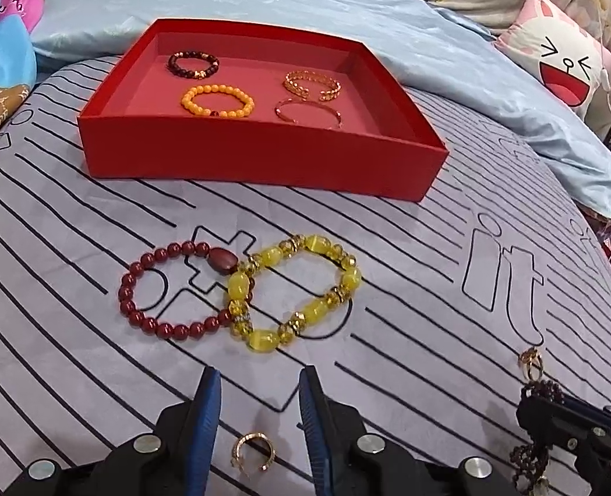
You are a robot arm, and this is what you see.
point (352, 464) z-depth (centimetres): 7.2
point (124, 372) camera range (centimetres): 13.6
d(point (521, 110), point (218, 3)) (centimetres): 49.2
